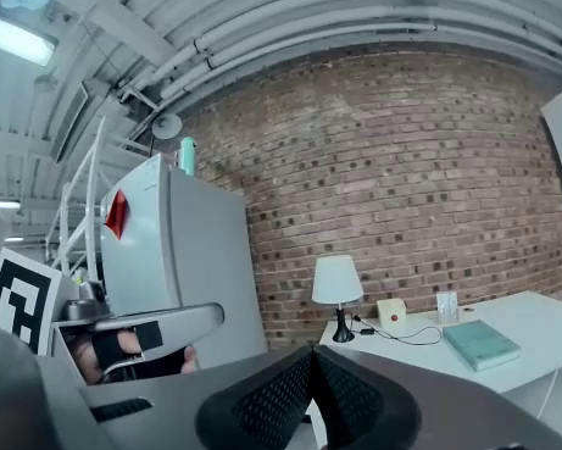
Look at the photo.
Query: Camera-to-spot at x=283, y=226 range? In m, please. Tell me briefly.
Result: It's roughly 0.986 meters from the lens.
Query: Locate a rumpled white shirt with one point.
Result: I can't see the rumpled white shirt here.
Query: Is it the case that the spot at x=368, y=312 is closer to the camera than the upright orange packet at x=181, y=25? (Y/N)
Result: The camera can't see the upright orange packet from here.
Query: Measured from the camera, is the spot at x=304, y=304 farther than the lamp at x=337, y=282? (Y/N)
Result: Y
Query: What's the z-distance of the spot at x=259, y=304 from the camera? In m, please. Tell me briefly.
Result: Estimated at 1.009 meters.
